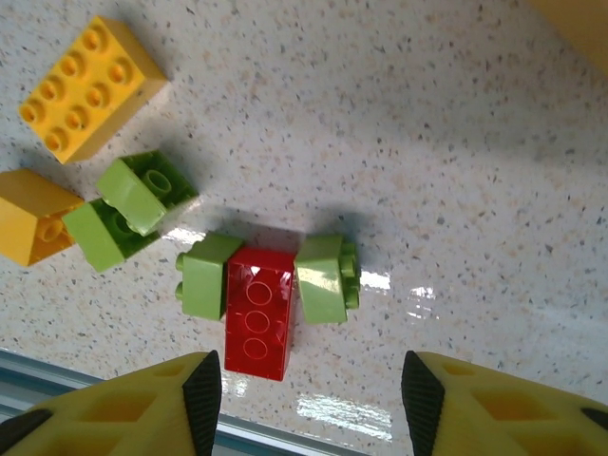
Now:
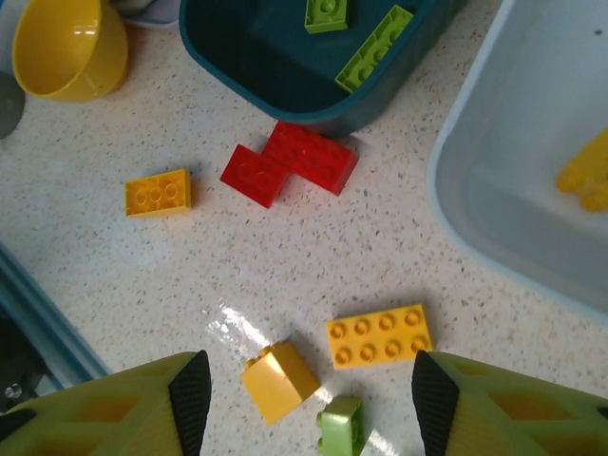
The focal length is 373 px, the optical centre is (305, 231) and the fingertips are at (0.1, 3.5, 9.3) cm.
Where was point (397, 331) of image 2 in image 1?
[91, 70]
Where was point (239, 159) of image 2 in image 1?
out of view
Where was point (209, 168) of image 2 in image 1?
out of view
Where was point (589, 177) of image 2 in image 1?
out of view
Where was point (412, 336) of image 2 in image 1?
[110, 66]
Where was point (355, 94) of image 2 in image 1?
out of view
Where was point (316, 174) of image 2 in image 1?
out of view
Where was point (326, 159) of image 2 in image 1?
out of view
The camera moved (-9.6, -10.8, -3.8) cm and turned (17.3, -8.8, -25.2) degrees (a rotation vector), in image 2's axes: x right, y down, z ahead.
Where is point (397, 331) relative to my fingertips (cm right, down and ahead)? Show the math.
Match in image 1: (91, 70)
Lens distortion: small
Corrected for the turn = (91, 70) rotated by (-17.3, 8.8, 25.2) degrees = (228, 142)
Shift in y = 142 − 331 = -189 px
Pixels from centre = 142 − 231 = -89 px
Depth = (focal length × move down − pixels from centre × move ahead) / shift = (373 × (-10.8) − (-89) × (-3.8)) / (-189) = (-4028.4 − 338.2) / (-189) = -4366.6 / (-189) = 23.1 cm
Right of the camera = (x − centre x) × depth / focal length = (397 − 305) × 23.1 / 373 = 5.7 cm
Down from the camera = (y − centre y) × depth / focal length = (331 − 231) × 23.1 / 373 = 6.2 cm
Offset = (right, down, depth) − fingertips = (5.7, 6.2, 23.1) − (0.1, 3.5, 9.3) = (5.6, 2.7, 13.8) cm
Between the fingers? no
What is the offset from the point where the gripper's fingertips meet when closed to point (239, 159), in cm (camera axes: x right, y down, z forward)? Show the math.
Match in image 1: out of view, so can't triangulate
Depth ≈ 27.9 cm
Right of the camera = (x − centre x) × depth / focal length = (239 − 305) × 27.9 / 373 = -4.9 cm
Down from the camera = (y − centre y) × depth / focal length = (159 − 231) × 27.9 / 373 = -5.4 cm
Offset = (right, down, depth) − fingertips = (-4.9, -5.4, 27.9) − (0.1, 3.5, 9.3) = (-5.0, -8.9, 18.6) cm
Between the fingers? no
